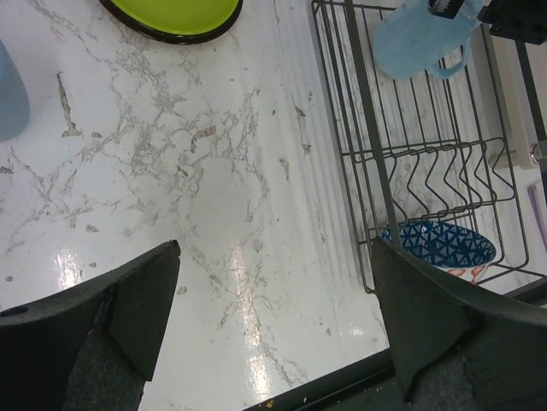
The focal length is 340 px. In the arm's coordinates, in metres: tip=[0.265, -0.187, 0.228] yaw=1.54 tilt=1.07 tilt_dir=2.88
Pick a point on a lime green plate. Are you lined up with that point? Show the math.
Lime green plate: at (177, 21)
Going straight down, the gripper lands at: (195, 252)
Gap right in the picture: about -0.032 m
Gap up in the picture: about 0.226 m
Picture right, in the arm's axes = (cos(yaw), sin(yaw)) = (cos(1.54), sin(1.54)) = (0.031, 1.000)
Picture up, in the arm's axes = (-sin(yaw), cos(yaw)) = (-1.000, 0.031)
Move = gap right * picture right + gap up * picture up = -0.032 * (0.031, 1.000) + 0.226 * (-1.000, 0.031) = (-0.227, -0.025) m
Target = tip + move = (0.265, -0.187) + (-0.227, -0.025) = (0.038, -0.212) m
Distance to move = sqrt((-0.227)^2 + (-0.025)^2) = 0.228 m
Lined up (within 0.02 m)? 0.228 >= 0.02, so no
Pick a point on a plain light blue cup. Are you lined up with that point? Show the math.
Plain light blue cup: at (14, 98)
Going straight down, the gripper lands at: (195, 252)
Gap right in the picture: about -0.145 m
Gap up in the picture: about 0.110 m
Picture right, in the arm's axes = (cos(yaw), sin(yaw)) = (cos(1.54), sin(1.54)) = (0.031, 1.000)
Picture up, in the arm's axes = (-sin(yaw), cos(yaw)) = (-1.000, 0.031)
Move = gap right * picture right + gap up * picture up = -0.145 * (0.031, 1.000) + 0.110 * (-1.000, 0.031) = (-0.114, -0.142) m
Target = tip + move = (0.265, -0.187) + (-0.114, -0.142) = (0.151, -0.329) m
Distance to move = sqrt((-0.114)^2 + (-0.142)^2) = 0.182 m
Lined up (within 0.02 m)? 0.182 >= 0.02, so no
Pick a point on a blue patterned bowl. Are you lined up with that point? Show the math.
Blue patterned bowl: at (453, 248)
Going straight down, the gripper lands at: (195, 252)
Gap right in the picture: about 0.298 m
Gap up in the picture: about 0.004 m
Picture right, in the arm's axes = (cos(yaw), sin(yaw)) = (cos(1.54), sin(1.54)) = (0.031, 1.000)
Picture up, in the arm's axes = (-sin(yaw), cos(yaw)) = (-1.000, 0.031)
Move = gap right * picture right + gap up * picture up = 0.298 * (0.031, 1.000) + 0.004 * (-1.000, 0.031) = (0.005, 0.298) m
Target = tip + move = (0.265, -0.187) + (0.005, 0.298) = (0.270, 0.111) m
Distance to move = sqrt(0.005^2 + 0.298^2) = 0.298 m
Lined up (within 0.02 m)? 0.298 >= 0.02, so no
